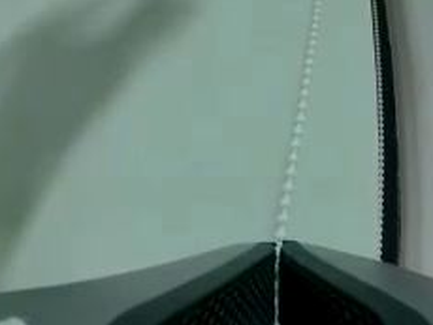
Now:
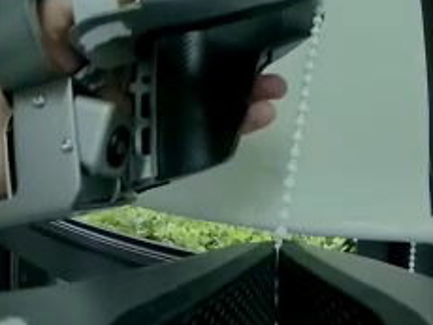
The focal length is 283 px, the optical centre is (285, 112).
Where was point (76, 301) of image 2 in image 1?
on the gripper
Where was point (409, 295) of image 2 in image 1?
on the gripper
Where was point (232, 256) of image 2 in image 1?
on the gripper
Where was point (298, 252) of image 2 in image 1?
on the gripper
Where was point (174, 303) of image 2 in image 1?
on the gripper
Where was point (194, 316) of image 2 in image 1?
on the gripper
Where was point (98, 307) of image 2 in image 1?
on the gripper
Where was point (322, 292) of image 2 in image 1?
on the gripper
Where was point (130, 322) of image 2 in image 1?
on the gripper
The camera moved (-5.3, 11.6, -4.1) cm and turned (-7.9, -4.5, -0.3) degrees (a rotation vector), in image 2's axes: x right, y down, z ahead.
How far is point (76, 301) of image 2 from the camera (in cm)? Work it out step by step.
In image 1: it moves with the camera, so can't triangulate
Depth ≈ 5.2 cm
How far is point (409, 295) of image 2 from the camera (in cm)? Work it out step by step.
In image 1: it moves with the camera, so can't triangulate
Depth ≈ 6.4 cm
